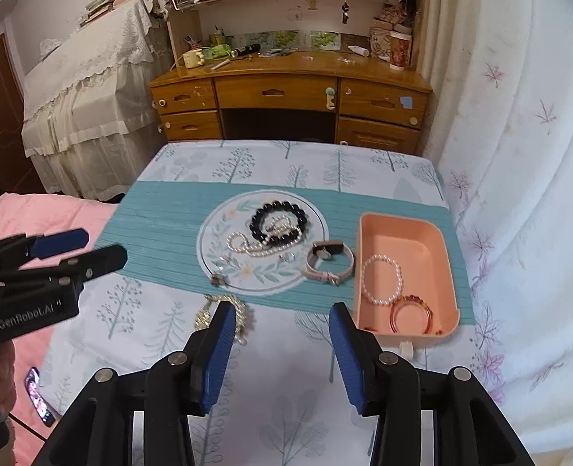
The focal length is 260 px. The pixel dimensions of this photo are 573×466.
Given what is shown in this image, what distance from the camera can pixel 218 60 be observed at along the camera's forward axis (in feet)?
3.288

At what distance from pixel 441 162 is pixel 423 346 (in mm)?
600

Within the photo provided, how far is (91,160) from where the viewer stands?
1.184 metres

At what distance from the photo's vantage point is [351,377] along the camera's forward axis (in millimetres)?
75

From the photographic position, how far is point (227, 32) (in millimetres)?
1113

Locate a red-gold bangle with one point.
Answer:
(411, 313)

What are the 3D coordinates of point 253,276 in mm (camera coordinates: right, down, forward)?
(-46, 60, 350)

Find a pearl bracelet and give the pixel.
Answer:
(382,280)

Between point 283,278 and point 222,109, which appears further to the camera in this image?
point 222,109

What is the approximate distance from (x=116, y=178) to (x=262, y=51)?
1119mm

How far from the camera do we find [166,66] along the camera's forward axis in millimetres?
1043

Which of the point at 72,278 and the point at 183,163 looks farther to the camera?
the point at 183,163

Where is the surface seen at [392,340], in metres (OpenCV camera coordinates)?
(0.125, 0.123, 0.260)

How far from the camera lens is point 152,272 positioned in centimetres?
35.9

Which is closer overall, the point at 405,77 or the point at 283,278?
the point at 283,278

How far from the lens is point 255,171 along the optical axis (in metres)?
0.502

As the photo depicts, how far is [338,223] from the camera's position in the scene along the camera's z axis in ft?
1.327

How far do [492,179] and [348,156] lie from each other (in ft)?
1.102

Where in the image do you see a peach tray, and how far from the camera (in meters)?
(441, 248), 0.321 meters

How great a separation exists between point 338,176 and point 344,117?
55.9cm

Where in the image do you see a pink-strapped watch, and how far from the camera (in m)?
(329, 259), 0.363 m
